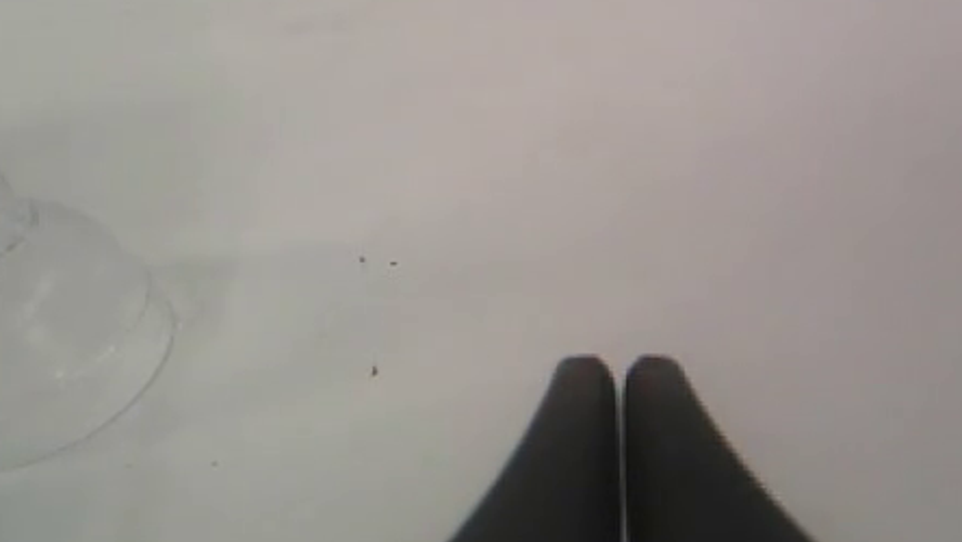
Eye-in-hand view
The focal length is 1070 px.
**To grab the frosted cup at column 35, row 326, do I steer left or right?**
left

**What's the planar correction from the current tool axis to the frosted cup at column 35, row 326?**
6.9 inches to the left and 3.5 inches down

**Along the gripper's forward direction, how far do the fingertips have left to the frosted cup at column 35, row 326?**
8.2 inches

